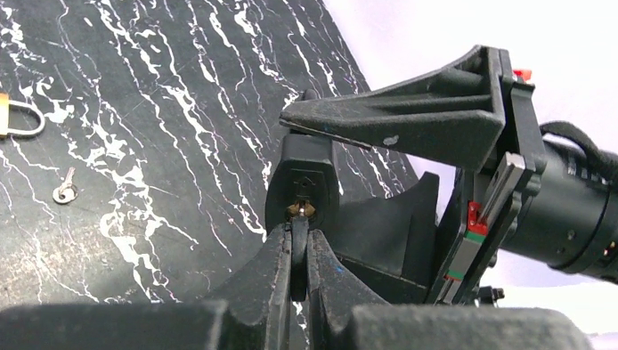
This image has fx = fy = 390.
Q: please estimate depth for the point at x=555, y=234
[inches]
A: 6.4 inches.
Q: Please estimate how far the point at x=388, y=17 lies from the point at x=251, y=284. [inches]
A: 27.8 inches.
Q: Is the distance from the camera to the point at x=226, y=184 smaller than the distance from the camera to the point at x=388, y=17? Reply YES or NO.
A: YES.
